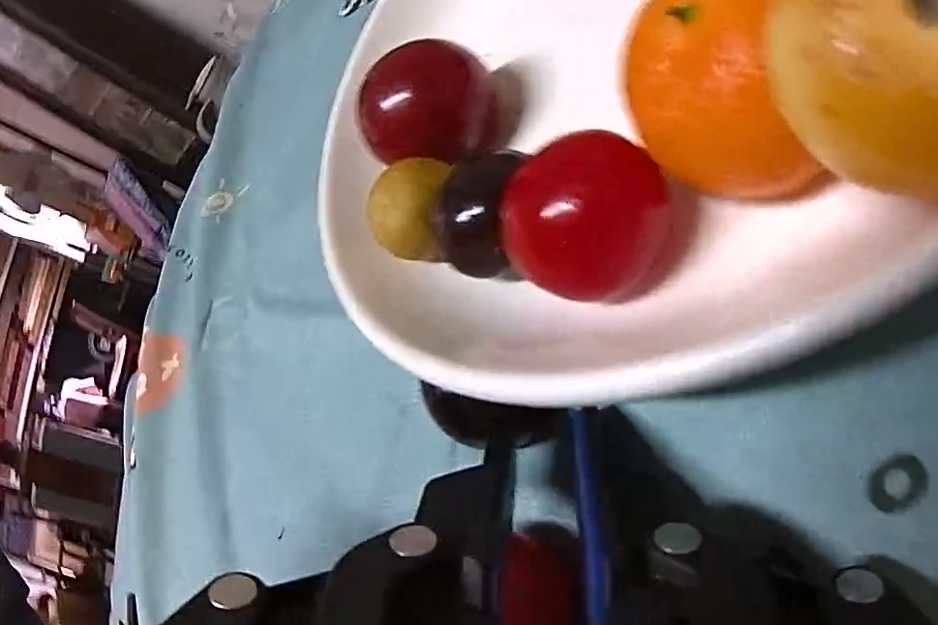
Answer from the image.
(1) Hey, how wide's the red fruit at (588, 208)? Round it.
Solution: about 0.03 m
(2) What's the z-distance of the orange at (695, 77) from the camera? Round it.
Solution: about 0.09 m
